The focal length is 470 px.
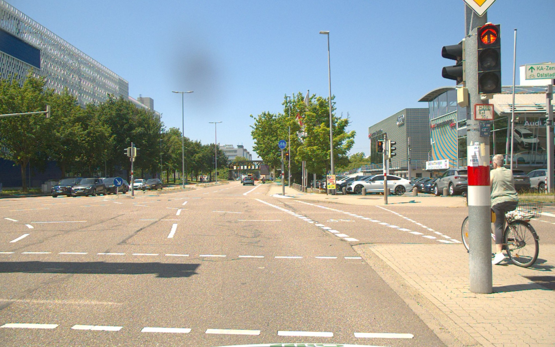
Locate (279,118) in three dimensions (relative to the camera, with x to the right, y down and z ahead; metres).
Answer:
(-0.35, -7.08, 65.91)

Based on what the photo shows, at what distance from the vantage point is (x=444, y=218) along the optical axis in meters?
15.1

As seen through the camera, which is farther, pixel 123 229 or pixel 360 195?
pixel 360 195

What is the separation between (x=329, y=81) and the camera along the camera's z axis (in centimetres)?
3026

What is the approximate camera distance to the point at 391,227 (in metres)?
12.8

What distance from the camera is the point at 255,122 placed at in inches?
2644

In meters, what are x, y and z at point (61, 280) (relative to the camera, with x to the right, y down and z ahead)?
(-3.02, 1.43, 6.38)

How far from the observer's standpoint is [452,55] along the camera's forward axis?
249 inches

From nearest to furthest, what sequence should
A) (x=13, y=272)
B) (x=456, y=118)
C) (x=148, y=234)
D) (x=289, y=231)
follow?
(x=13, y=272) → (x=148, y=234) → (x=289, y=231) → (x=456, y=118)

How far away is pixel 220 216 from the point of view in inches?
639

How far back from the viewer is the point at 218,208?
65.0ft

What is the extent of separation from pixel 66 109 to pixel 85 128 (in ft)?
41.2

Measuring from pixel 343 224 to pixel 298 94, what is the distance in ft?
175

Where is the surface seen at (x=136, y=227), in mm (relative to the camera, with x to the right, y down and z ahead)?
(-3999, 1481, 12844)

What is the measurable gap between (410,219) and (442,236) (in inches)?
151

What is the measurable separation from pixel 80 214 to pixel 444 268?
14.2m

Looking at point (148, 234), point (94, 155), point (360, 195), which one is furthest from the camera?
point (94, 155)

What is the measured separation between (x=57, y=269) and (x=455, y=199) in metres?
20.8

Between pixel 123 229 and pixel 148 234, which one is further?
pixel 123 229

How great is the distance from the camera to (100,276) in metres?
6.72

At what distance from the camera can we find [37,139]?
2159 inches

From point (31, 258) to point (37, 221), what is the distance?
743 centimetres

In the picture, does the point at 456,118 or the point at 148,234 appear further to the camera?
the point at 456,118
